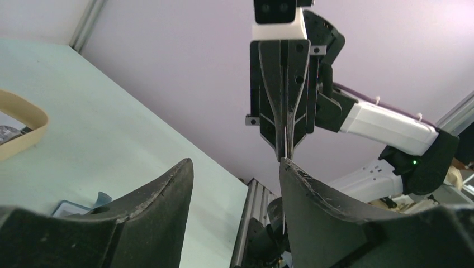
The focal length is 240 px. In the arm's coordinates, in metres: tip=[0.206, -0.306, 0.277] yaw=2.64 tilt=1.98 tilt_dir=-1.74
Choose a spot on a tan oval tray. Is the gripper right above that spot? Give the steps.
Tan oval tray: at (17, 108)
Going straight down, the gripper lands: below the picture
Error right in the picture: about -0.272 m
Error up in the picture: about 0.242 m
Picture right, in the arm's axes = (cos(yaw), sin(yaw)) = (cos(2.64), sin(2.64)) = (-0.877, 0.481)
Picture up, in the arm's axes = (-sin(yaw), cos(yaw)) = (-0.481, -0.877)
Move = error right * picture right + error up * picture up = -0.272 * (-0.877, 0.481) + 0.242 * (-0.481, -0.877) = (0.122, -0.343) m
New position = tip + move = (0.206, -0.306) + (0.122, -0.343) = (0.328, -0.649) m
Distance to move = sqrt(0.122^2 + (-0.343)^2) = 0.364 m
Lined up (within 0.02 m)? 0.364 >= 0.02, so no
